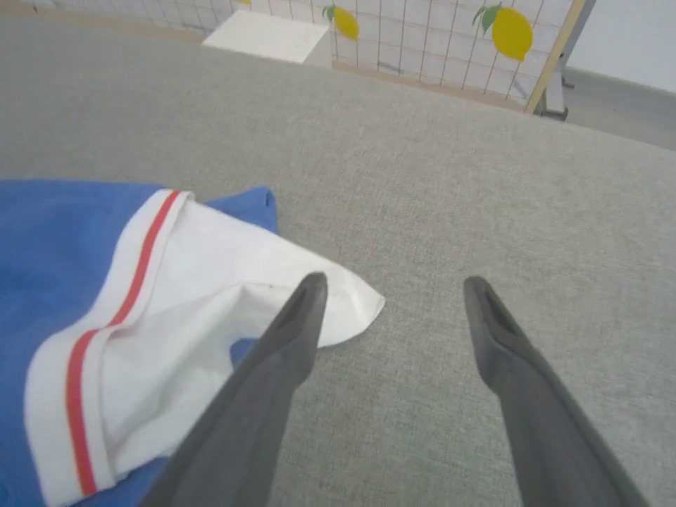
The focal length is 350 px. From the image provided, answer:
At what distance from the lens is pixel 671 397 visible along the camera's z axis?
139mm

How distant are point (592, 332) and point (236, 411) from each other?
0.557 ft

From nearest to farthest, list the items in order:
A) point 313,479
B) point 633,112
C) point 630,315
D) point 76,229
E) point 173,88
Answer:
point 313,479, point 630,315, point 76,229, point 173,88, point 633,112

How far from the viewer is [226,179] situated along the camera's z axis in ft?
0.702

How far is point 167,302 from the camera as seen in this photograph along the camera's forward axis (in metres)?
0.167

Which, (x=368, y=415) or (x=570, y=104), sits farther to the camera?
(x=570, y=104)

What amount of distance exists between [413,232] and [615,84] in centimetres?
83.4

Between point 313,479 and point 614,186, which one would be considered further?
point 614,186

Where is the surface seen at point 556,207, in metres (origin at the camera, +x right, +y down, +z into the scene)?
(0.133, -0.028, 0.196)

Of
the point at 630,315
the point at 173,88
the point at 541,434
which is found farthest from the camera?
the point at 173,88

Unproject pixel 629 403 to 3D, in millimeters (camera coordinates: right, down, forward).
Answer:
(131, 68, 139)

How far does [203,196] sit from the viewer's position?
0.683 ft

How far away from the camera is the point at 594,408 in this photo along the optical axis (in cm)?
13.8

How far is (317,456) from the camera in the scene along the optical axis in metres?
0.138

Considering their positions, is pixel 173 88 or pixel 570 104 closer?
pixel 173 88

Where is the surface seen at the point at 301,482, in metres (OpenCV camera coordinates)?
(-0.014, 0.088, 0.134)

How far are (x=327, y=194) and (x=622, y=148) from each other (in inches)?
8.59

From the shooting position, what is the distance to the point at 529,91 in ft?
1.992

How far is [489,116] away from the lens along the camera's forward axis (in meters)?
0.244

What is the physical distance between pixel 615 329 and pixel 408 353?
10.7 centimetres

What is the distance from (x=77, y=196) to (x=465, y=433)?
22.7 centimetres

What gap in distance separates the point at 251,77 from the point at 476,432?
27.8 cm

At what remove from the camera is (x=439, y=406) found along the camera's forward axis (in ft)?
0.471
